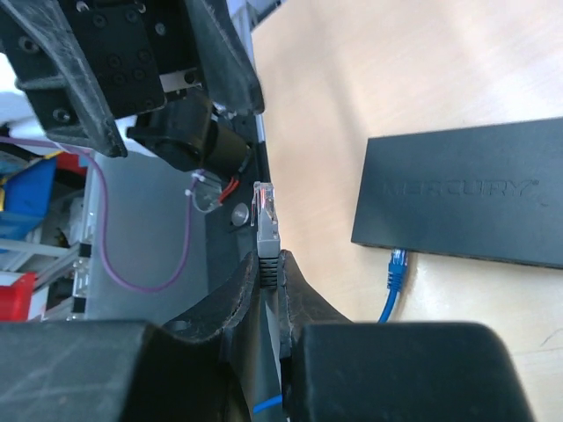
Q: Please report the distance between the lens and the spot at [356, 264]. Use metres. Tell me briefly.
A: The camera sees the spot at [356, 264] at a depth of 0.325 m.
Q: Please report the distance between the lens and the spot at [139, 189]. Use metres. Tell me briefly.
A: The camera sees the spot at [139, 189] at a depth of 0.664 m.
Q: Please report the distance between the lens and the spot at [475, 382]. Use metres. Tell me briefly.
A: The camera sees the spot at [475, 382] at a depth of 0.031 m.
